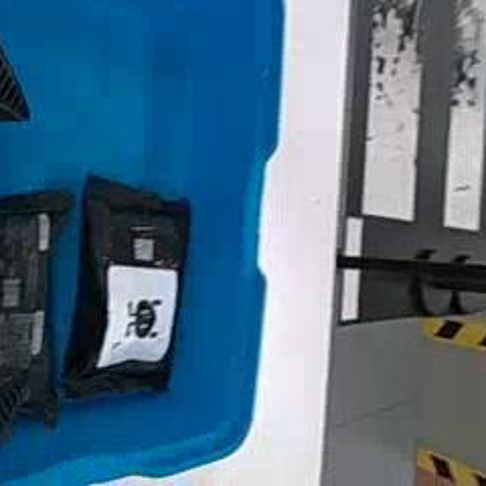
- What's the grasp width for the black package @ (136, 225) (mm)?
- The black package @ (136, 225): about 67 millimetres.
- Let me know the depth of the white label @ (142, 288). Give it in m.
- That's 0.286 metres.
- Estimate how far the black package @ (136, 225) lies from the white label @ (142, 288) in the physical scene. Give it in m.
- Around 0.041 metres, point to point.
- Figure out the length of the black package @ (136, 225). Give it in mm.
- Somewhere around 138 millimetres.
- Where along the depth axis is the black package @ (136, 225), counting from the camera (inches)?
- Around 11.3 inches.
